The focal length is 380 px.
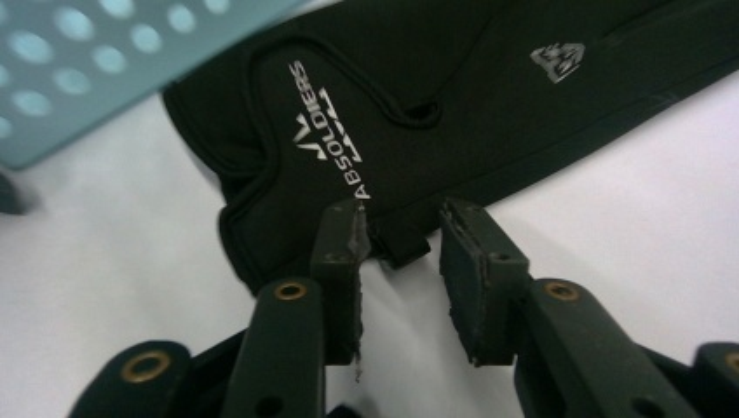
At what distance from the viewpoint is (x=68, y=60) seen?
129mm

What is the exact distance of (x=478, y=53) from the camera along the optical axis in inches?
4.72

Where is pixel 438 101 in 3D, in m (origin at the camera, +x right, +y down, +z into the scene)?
(0.021, -0.032, 0.113)

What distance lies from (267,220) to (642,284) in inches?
4.16

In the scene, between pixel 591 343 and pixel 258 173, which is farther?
pixel 258 173

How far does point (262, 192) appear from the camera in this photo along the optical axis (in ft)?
0.353

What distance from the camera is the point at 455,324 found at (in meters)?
0.088

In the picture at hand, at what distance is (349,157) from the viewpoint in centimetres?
10.8

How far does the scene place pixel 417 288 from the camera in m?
0.113

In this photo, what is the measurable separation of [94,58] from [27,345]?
9.9cm

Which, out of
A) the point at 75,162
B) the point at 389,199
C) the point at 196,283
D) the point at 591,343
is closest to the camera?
the point at 591,343

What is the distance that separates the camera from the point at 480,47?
0.121m

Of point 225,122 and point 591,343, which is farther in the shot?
point 225,122

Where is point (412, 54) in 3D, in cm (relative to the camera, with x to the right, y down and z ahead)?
(1.5, -5.2, 12.7)

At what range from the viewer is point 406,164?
0.103m

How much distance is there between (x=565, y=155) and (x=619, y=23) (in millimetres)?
46

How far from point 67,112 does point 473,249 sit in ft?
0.513

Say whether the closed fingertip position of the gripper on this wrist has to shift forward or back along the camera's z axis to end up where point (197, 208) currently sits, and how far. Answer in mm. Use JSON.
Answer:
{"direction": "forward", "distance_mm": 21}

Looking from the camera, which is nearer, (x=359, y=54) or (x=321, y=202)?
(x=321, y=202)

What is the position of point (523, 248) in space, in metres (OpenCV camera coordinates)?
(0.047, 0.012, 0.114)

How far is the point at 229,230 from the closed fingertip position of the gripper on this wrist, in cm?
5.1

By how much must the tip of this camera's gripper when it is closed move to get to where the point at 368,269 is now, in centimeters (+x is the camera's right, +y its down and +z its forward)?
(-0.9, 1.2, 0.5)

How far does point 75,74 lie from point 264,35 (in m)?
0.068

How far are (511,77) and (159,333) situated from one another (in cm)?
13.5

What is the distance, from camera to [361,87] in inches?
4.99

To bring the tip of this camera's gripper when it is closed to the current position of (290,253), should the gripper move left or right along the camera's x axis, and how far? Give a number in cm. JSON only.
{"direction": "left", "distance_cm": 2.9}

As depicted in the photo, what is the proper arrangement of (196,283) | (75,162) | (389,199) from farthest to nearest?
(75,162) > (196,283) > (389,199)
